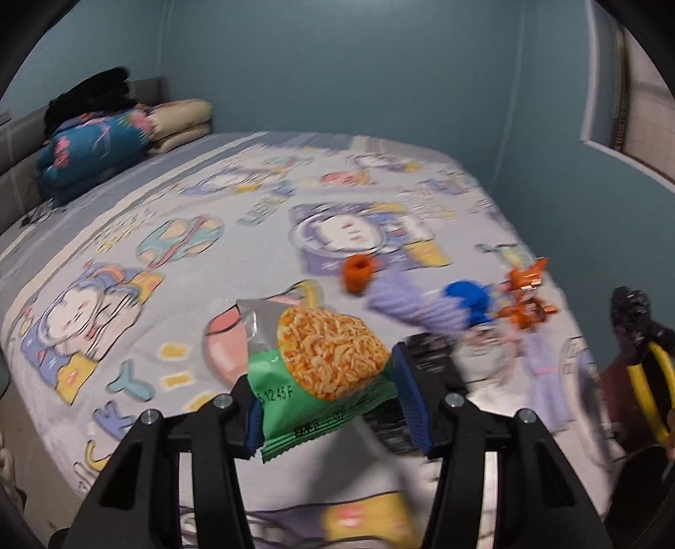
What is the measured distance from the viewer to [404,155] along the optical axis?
1066 millimetres

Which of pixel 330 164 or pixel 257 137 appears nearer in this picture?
pixel 330 164

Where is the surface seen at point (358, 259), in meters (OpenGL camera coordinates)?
(0.027, 0.036, -0.342)

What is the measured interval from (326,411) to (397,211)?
0.53 m

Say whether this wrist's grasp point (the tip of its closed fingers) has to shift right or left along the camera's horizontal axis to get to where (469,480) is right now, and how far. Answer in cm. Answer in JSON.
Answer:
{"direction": "right", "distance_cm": 3.1}

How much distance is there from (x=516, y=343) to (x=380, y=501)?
9.12 inches

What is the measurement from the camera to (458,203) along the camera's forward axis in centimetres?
63.9

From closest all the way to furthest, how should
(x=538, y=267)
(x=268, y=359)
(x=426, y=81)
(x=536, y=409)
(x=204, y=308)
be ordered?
(x=268, y=359) → (x=536, y=409) → (x=204, y=308) → (x=538, y=267) → (x=426, y=81)

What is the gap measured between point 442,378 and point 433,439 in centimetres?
16.8

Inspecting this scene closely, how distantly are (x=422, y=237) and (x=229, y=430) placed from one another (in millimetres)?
474

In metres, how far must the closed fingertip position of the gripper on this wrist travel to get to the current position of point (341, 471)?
0.12

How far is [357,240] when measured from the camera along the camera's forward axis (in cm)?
44.7

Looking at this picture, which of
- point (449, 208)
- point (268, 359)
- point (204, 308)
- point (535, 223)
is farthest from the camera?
point (535, 223)

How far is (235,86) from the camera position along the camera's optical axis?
131.1cm

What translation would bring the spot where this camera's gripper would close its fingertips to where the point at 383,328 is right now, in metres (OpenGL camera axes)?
(0.054, -0.013, -0.166)

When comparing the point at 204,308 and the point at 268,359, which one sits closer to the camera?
the point at 268,359

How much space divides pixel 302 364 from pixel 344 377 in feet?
0.06

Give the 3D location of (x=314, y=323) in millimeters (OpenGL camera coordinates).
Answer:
(-9, -13, -97)

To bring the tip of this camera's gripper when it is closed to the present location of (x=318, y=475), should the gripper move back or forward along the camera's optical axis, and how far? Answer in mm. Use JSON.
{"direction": "forward", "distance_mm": 35}

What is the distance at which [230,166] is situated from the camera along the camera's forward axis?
30.85 inches

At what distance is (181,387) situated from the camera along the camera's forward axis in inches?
8.13

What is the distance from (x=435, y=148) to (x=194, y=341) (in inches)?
66.24

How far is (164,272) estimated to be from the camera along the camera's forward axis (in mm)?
342

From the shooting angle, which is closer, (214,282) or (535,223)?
(214,282)

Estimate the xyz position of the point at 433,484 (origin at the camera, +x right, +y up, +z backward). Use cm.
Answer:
(7.8, -16.1, -15.7)

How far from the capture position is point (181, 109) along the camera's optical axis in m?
1.12

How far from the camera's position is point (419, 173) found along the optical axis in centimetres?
80.7
